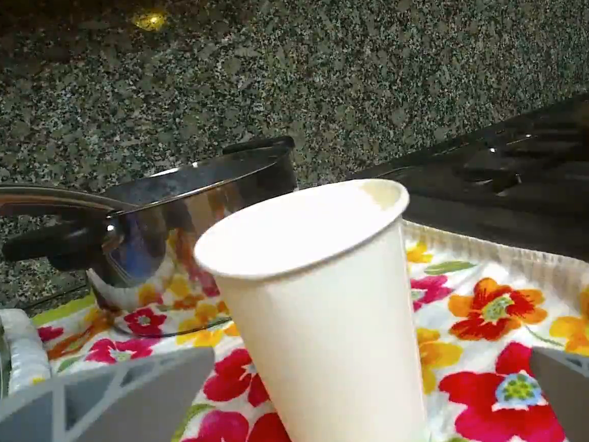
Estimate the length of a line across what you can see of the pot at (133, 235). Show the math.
True size: about 11.4 cm
Edges: (117, 185), (140, 333)
Size in the image = sqrt((140 - 117)^2 + (333 - 185)^2) = 150 px
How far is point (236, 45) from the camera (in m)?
0.61
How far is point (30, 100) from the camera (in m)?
0.50
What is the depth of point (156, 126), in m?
0.57
